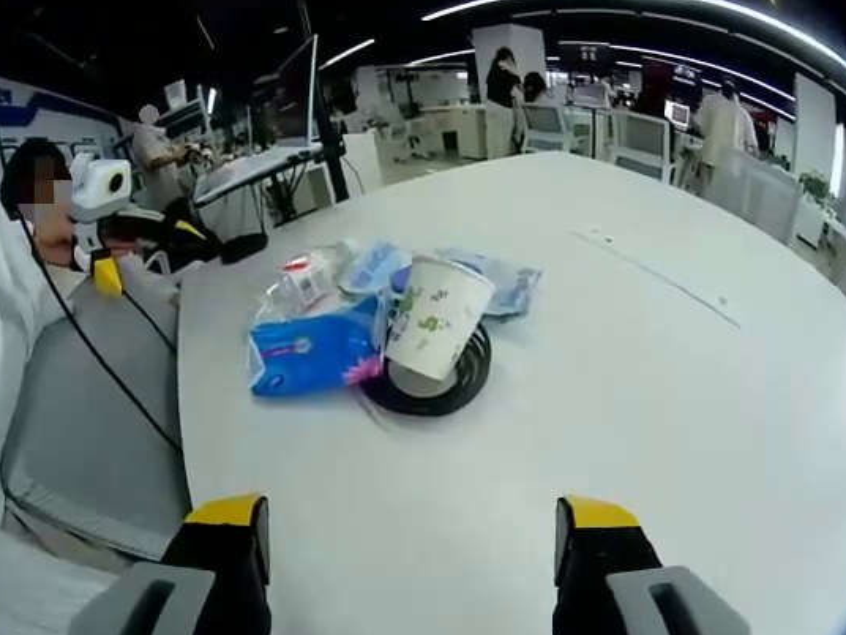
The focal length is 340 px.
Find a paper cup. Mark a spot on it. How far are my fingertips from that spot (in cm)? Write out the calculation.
Where the fingertips would meet: at (433, 487), depth ≈ 12.8 cm
Paper cup: at (444, 302), depth ≈ 22.9 cm
Ahead = object depth - fingertip depth = 22.9 - 12.8 = 10.1 cm
Right of the fingertips ≈ 1.6 cm
Down from the fingertips ≈ -8.9 cm
Straight-line distance = sqrt(ahead^2 + right^2 + down^2) = sqrt(10.1^2 + 1.6^2 + (-8.9)^2) = 13.6 cm
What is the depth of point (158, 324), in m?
0.40
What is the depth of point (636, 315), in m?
0.30
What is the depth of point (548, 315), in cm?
31.5
